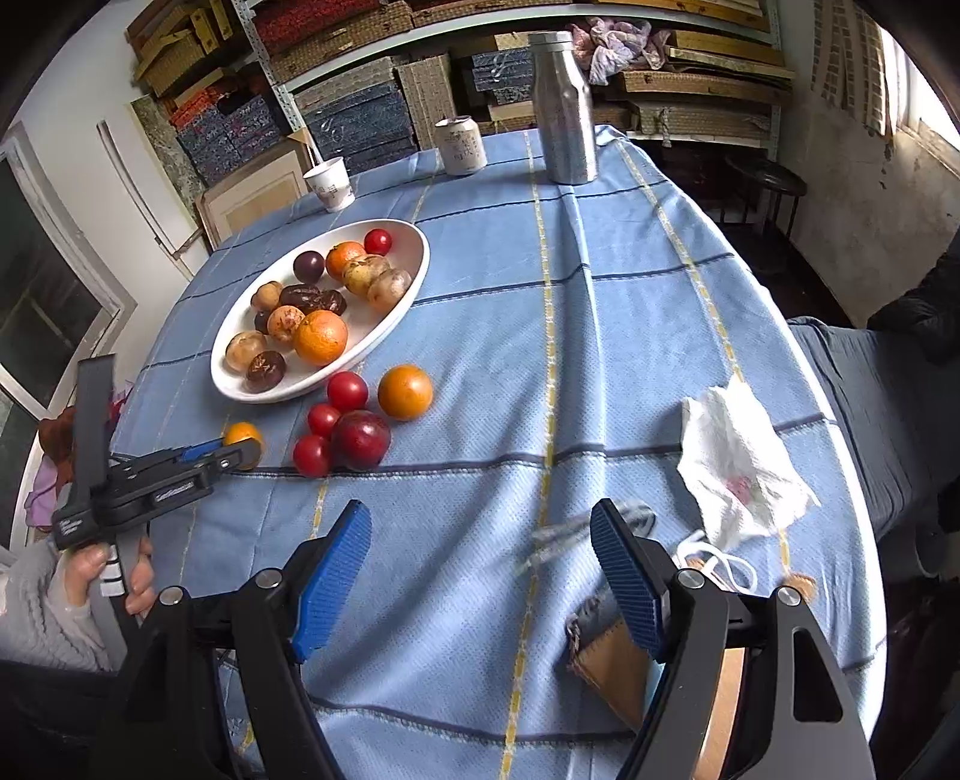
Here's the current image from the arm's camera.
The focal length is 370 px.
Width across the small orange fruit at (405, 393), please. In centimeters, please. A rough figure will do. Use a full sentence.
Measured across, the small orange fruit at (405, 393) comes to 4cm.
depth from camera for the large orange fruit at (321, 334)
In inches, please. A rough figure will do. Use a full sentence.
From the viewpoint of this photo, the large orange fruit at (321, 334) is 10in away.
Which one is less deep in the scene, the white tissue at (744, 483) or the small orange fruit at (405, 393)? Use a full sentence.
Of the white tissue at (744, 483) and the small orange fruit at (405, 393), the lower depth value goes to the white tissue.
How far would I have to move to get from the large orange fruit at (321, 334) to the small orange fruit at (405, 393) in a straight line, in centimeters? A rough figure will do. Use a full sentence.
A string stretched from the large orange fruit at (321, 334) to the small orange fruit at (405, 393) would measure 10cm.
